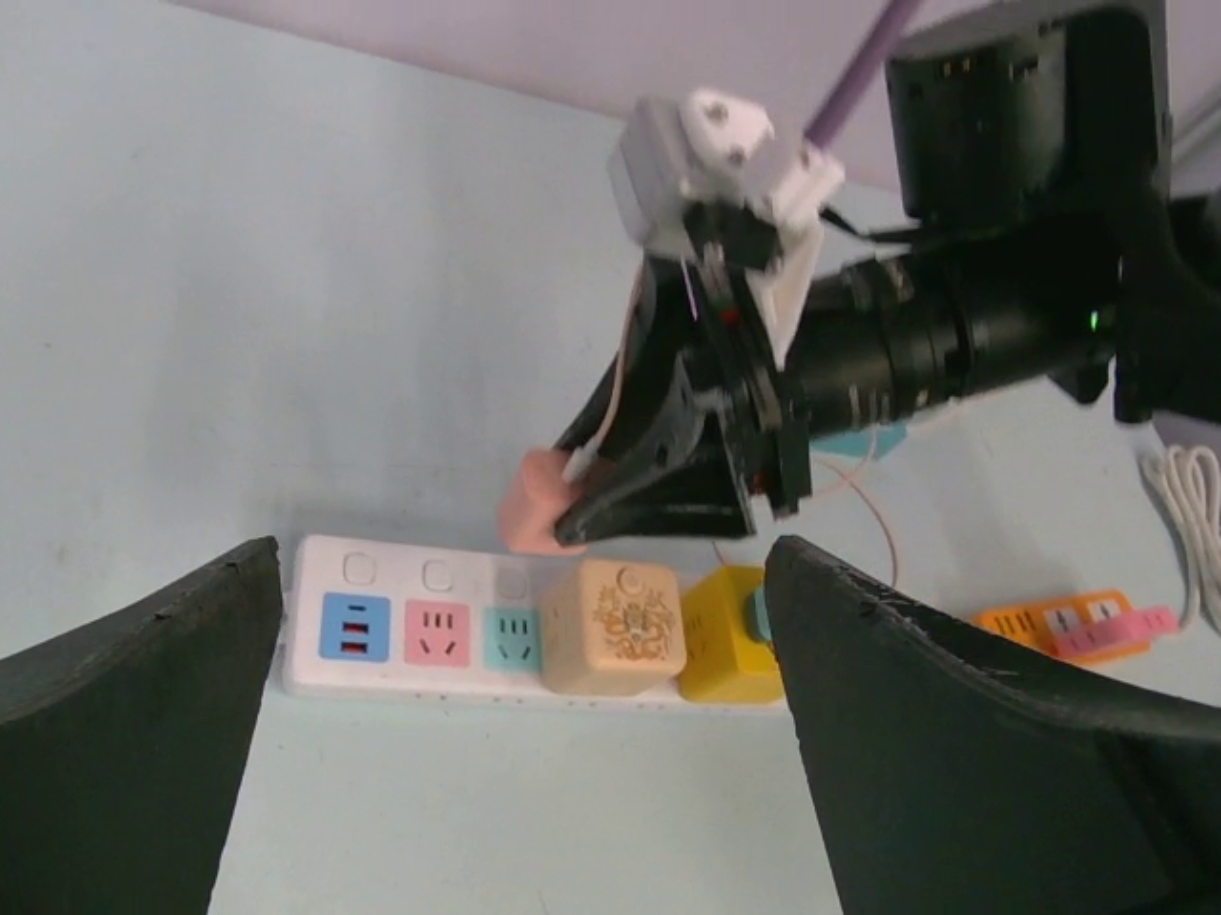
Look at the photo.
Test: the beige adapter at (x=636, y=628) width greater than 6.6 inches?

no

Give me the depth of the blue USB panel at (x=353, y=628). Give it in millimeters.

412 millimeters

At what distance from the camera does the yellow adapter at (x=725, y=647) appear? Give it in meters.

0.419 meters

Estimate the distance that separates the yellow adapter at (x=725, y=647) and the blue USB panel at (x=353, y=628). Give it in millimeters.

189 millimeters

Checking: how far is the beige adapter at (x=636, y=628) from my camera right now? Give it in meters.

0.397 meters

